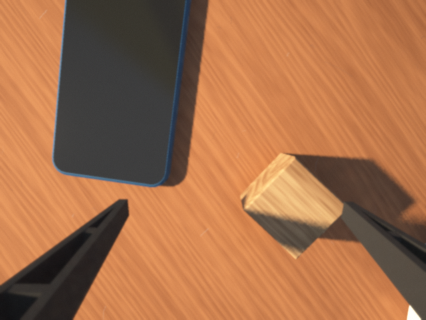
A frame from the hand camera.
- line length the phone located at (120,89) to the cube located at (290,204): 0.115 meters.
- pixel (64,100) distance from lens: 0.160 meters.
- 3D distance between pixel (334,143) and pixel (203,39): 0.101 meters.
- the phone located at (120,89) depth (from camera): 0.158 meters.
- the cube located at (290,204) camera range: 0.129 meters.
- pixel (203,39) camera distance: 0.161 meters.
